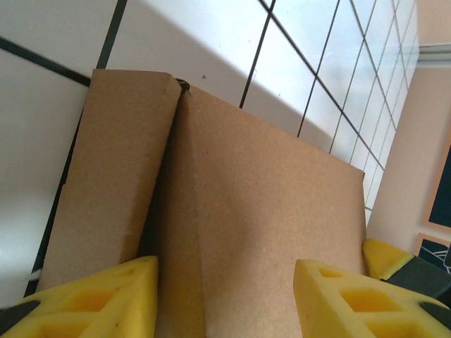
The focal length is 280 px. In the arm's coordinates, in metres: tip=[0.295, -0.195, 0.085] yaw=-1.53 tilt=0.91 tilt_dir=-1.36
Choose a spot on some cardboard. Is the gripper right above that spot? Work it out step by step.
Cardboard: pixel (130, 105)
Where the gripper would land: (223, 269)
Gap right in the image ~ -0.004 m
Gap up in the image ~ 0.052 m
Image right, in the arm's axes = (cos(yaw), sin(yaw)) = (cos(-1.53), sin(-1.53)) = (0.041, -0.999)
Image up, in the arm's axes = (-sin(yaw), cos(yaw)) = (0.999, 0.041)
Move = gap right * image right + gap up * image up = -0.004 * (0.041, -0.999) + 0.052 * (0.999, 0.041) = (0.052, 0.006) m
Target = tip + move = (0.295, -0.195) + (0.052, 0.006) = (0.347, -0.189) m
Distance to move = sqrt(0.052**2 + 0.006**2) = 0.052 m
Lined up (within 0.02 m)? 0.052 >= 0.02, so no
